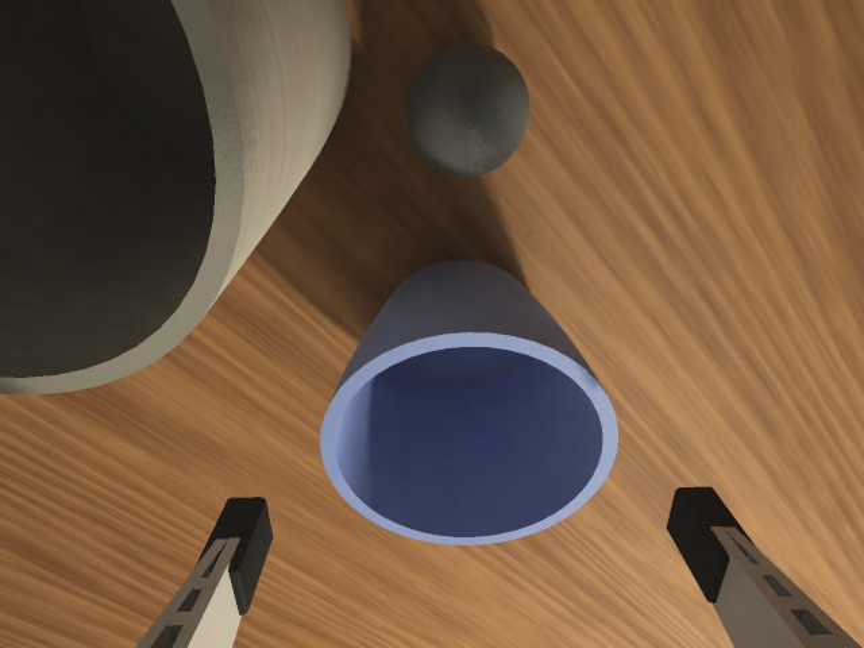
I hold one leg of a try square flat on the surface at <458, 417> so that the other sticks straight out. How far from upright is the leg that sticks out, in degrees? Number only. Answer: 78
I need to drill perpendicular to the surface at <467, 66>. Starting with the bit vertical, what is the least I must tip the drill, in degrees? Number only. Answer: 48
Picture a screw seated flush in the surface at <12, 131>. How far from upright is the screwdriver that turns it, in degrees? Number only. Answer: 88
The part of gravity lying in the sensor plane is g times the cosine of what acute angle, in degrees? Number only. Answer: 58
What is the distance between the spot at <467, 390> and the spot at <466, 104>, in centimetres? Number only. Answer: 12.7
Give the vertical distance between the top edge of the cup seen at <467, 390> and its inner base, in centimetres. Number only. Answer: 6.6
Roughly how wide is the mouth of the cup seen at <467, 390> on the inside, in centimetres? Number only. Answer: 8.1
